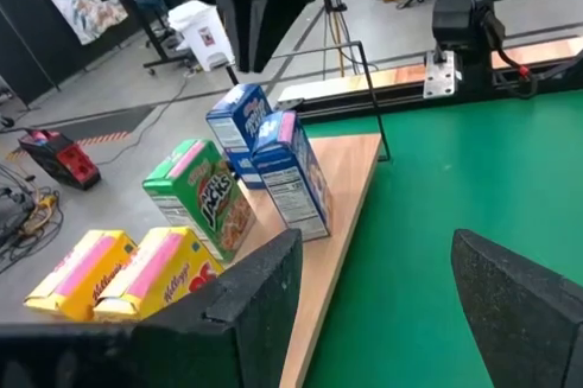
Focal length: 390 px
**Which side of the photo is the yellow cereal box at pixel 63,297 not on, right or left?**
right

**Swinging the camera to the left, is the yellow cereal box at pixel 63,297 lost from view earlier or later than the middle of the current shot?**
later

